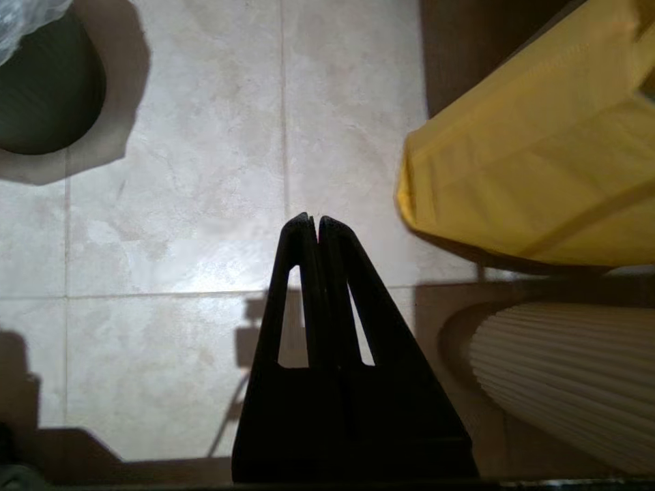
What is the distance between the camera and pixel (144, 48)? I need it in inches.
Maybe 24.0 inches.
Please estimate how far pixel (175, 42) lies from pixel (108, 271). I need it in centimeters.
Approximately 33.9 centimeters.
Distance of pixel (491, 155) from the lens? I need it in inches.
Maybe 17.7 inches.
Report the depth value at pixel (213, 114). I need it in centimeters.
About 61.7 centimeters from the camera.
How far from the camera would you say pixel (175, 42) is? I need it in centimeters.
It's about 61.8 centimeters away.
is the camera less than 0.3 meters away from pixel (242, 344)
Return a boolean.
False
